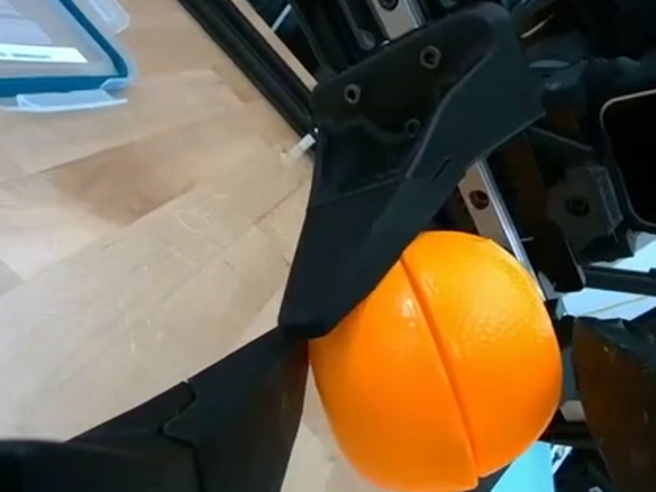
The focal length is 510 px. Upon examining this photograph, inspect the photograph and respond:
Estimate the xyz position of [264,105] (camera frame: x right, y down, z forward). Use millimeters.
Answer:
(-65, -148, 542)

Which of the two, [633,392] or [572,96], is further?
[572,96]

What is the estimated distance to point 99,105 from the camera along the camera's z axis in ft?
1.135

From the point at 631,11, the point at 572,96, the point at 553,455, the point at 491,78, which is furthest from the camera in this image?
the point at 553,455

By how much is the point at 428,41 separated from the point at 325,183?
43 mm

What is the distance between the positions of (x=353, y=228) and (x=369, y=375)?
31mm

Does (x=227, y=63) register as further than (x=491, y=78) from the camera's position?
Yes

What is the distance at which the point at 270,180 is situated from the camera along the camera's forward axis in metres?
0.461

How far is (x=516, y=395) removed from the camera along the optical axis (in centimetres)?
9.0

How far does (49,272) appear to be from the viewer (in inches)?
10.05

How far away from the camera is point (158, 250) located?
0.314 m

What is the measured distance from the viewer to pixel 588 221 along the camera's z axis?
14.5 centimetres

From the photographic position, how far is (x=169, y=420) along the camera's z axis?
0.064 meters

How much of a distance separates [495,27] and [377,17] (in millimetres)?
40

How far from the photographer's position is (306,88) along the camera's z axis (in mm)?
616

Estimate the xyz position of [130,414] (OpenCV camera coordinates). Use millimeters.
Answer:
(-25, 21, 66)

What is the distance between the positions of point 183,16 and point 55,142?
280 millimetres

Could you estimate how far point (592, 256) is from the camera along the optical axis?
0.154m

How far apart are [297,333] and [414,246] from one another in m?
0.030

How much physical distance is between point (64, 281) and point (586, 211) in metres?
0.235

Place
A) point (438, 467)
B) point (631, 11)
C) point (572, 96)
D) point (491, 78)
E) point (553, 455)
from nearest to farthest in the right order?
point (438, 467) < point (491, 78) < point (572, 96) < point (631, 11) < point (553, 455)

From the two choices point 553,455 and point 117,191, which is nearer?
point 117,191

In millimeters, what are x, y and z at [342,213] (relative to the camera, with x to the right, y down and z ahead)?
(4, -7, 113)
